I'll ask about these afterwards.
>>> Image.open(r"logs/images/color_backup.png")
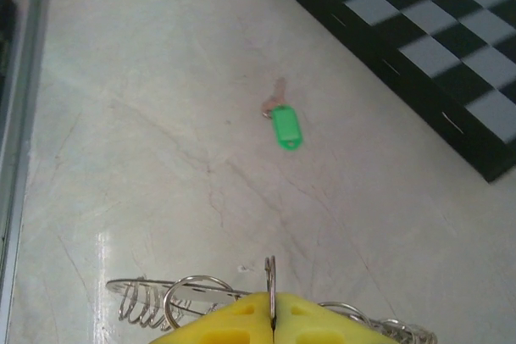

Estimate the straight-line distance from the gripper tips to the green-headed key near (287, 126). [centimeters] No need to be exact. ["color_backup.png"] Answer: 23 centimeters
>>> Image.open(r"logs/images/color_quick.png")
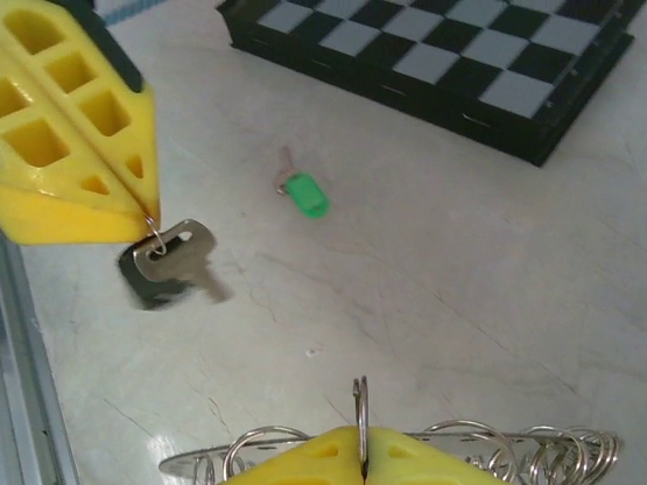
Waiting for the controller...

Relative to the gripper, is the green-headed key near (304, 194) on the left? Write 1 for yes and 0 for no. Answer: 1
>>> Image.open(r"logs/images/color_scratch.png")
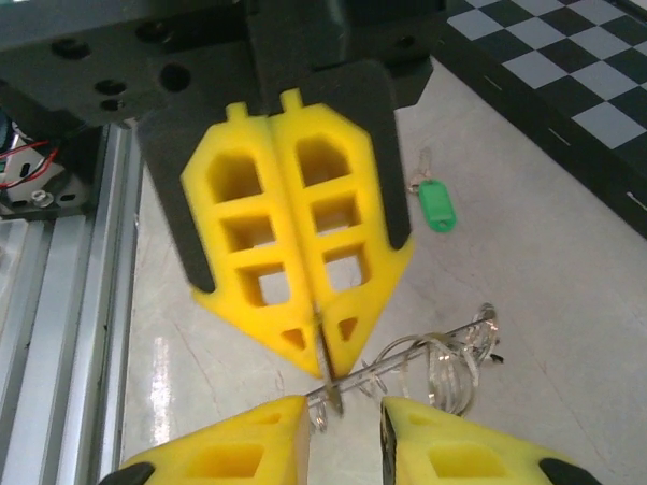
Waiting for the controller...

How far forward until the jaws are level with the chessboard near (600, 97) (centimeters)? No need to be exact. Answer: 29 centimeters
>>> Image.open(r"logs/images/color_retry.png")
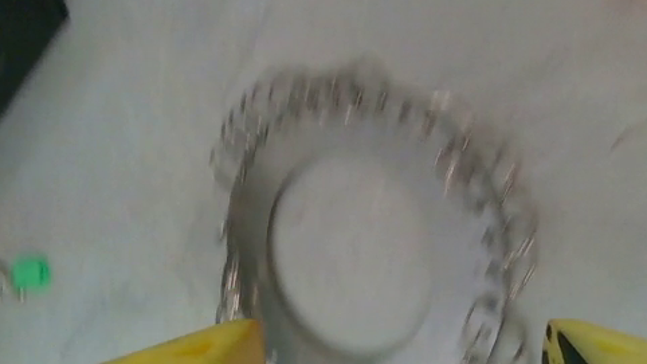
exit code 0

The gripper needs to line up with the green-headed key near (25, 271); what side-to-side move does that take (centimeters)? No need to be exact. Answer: left by 26 centimeters
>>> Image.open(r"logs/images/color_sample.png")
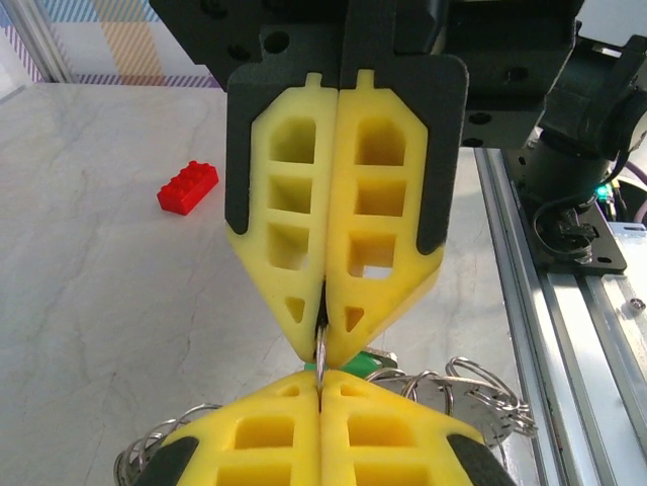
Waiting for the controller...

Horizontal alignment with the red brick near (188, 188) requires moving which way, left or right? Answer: left
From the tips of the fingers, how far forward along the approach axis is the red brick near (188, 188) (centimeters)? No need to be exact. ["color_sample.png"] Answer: 32 centimeters
